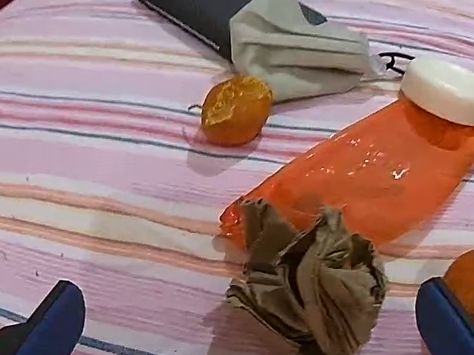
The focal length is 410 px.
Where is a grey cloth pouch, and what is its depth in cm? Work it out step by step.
Position in the image: (300, 59)
Edge pixels: (235, 15), (352, 88)
Apparent size = √((352 − 235)² + (88 − 15)²) = 138 px
Real size ≈ 8.1 cm
Distance = focal length × real size / apparent size = 410 × 8.1 / 138 = 24.1 cm
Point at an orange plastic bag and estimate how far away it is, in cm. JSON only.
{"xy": [396, 163], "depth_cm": 18.8}
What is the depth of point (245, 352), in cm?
12.7
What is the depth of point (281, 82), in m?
0.222
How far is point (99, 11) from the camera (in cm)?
30.5
